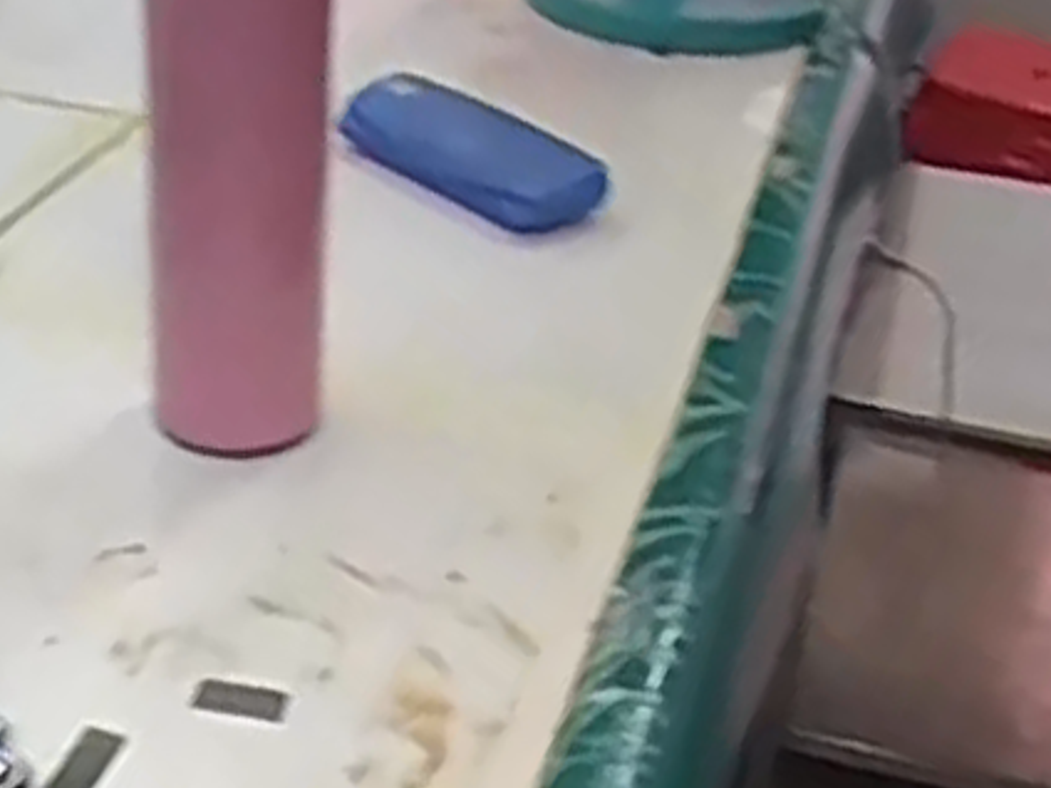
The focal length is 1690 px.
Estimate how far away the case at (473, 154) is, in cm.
82.4
